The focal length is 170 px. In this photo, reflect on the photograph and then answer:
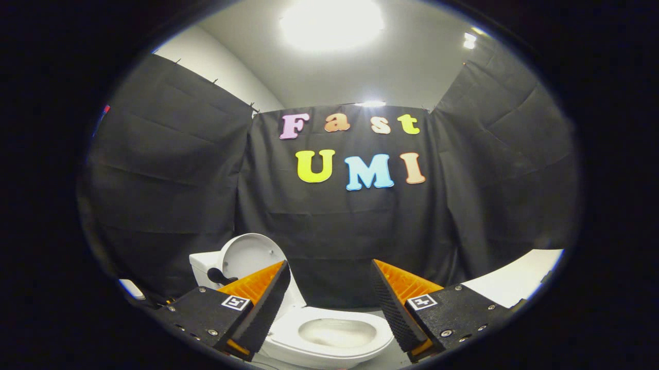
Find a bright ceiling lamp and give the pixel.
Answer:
(332, 22)

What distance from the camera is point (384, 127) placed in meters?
1.411

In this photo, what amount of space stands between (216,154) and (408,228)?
1583mm

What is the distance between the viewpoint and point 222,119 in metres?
1.107

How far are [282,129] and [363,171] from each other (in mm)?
918

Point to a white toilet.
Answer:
[329,334]

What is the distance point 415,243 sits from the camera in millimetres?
1061

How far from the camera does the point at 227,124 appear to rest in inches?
46.01

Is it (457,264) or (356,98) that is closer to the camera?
(457,264)

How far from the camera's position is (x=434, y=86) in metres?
1.772

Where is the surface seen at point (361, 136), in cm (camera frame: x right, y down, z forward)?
(23.4, -55.4, 139.4)

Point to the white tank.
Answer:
[203, 264]

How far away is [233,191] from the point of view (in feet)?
3.882

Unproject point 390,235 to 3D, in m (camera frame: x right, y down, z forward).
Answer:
(0.391, 0.346, 1.097)

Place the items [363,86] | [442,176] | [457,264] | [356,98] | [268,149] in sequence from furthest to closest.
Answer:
[356,98], [363,86], [268,149], [442,176], [457,264]

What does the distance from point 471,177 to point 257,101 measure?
102.34 inches

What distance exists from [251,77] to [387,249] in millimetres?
2945

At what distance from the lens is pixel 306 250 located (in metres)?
1.109

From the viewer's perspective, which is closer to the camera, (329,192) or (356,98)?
(329,192)

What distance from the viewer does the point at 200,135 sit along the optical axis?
894mm
